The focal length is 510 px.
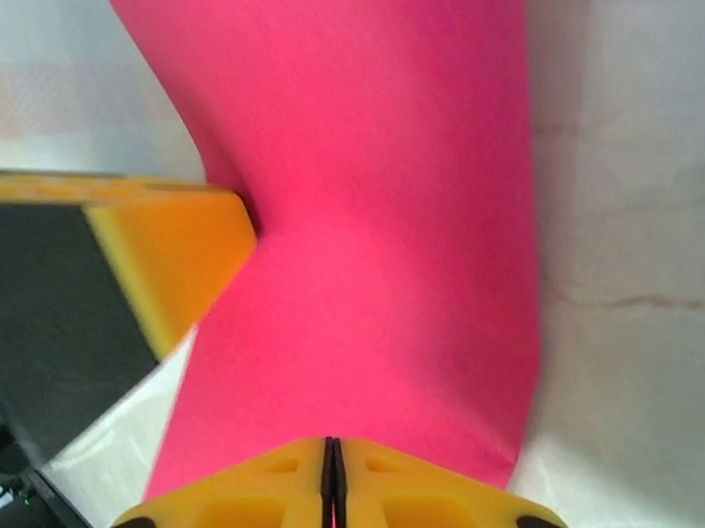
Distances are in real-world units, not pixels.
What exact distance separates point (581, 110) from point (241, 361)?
0.12 metres

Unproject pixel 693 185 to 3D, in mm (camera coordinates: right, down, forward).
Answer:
(44, -10, 69)

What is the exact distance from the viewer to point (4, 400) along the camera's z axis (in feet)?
0.32

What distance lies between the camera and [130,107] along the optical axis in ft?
0.49

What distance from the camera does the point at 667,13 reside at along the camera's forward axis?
0.07 metres

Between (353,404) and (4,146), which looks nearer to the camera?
(353,404)

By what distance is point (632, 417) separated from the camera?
0.08 m

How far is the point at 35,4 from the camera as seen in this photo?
0.17 metres

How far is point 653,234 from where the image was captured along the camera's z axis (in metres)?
0.07

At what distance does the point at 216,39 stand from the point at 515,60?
0.07 meters

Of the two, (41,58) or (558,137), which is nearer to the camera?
(558,137)

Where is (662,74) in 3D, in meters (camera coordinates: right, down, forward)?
(0.040, -0.024, 0.067)

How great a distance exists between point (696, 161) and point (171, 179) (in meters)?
0.12

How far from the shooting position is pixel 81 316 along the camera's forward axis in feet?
0.32

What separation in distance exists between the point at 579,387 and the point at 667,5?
57 mm

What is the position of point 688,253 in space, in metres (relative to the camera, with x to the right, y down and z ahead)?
(0.046, -0.001, 0.072)

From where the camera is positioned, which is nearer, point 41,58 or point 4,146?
point 41,58

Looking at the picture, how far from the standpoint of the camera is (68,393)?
0.10 metres

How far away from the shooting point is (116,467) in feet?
0.91

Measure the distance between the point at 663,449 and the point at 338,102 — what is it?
82 mm

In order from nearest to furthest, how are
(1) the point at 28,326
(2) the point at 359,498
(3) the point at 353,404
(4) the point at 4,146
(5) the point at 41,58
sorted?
(2) the point at 359,498 → (1) the point at 28,326 → (3) the point at 353,404 → (5) the point at 41,58 → (4) the point at 4,146

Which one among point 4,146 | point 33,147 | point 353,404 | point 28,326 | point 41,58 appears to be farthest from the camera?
point 4,146
